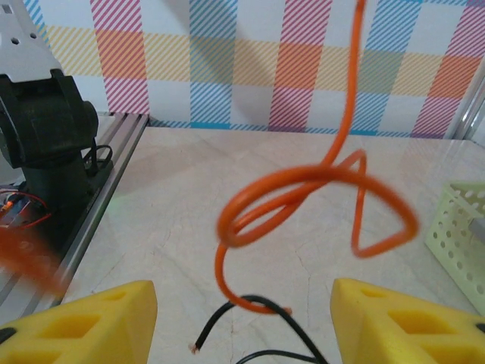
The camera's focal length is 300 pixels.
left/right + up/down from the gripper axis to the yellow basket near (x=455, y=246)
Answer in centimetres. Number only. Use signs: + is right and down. [+22.2, +12.2]
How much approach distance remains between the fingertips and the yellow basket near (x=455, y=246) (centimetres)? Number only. 17.8
